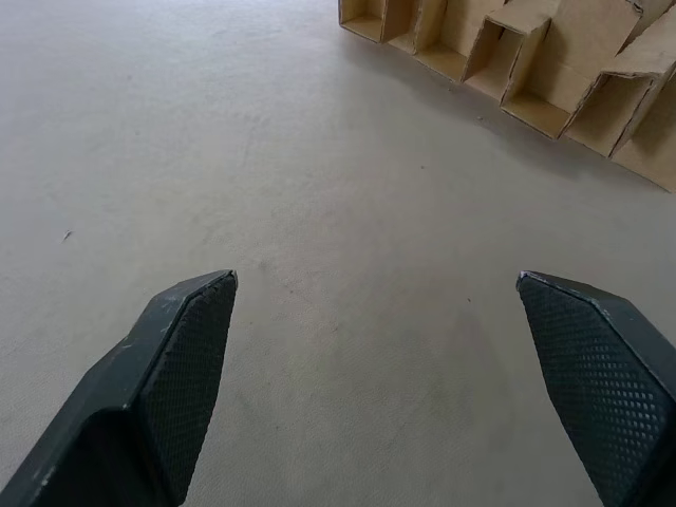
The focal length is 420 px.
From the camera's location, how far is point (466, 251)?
126mm

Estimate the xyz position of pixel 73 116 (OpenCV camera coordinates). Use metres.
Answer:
(-0.095, -0.051, 0.149)

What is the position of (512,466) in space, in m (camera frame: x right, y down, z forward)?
(0.038, 0.045, 0.089)

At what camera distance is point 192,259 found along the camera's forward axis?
4.62 inches

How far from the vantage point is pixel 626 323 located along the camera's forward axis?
6.7 centimetres

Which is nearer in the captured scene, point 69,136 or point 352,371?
point 352,371

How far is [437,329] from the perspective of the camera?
0.110 metres

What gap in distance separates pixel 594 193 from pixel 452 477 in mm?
112

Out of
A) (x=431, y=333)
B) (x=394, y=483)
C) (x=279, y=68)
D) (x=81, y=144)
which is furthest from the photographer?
(x=279, y=68)

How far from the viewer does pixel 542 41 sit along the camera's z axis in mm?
152

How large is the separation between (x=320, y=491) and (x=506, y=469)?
4.0cm

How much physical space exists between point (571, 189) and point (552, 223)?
21mm

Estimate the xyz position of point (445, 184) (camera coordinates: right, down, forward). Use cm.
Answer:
(3.8, -2.5, 14.4)

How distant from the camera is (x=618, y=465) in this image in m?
0.064

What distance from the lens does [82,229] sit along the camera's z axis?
0.121m

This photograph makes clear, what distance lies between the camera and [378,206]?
0.135 meters

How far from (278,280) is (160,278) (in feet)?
0.105

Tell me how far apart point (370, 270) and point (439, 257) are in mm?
22

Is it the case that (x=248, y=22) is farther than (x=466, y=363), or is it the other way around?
(x=248, y=22)

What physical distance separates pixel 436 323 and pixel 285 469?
0.052m

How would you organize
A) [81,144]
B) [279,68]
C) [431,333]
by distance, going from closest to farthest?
[431,333], [81,144], [279,68]

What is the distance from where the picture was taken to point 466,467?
90mm
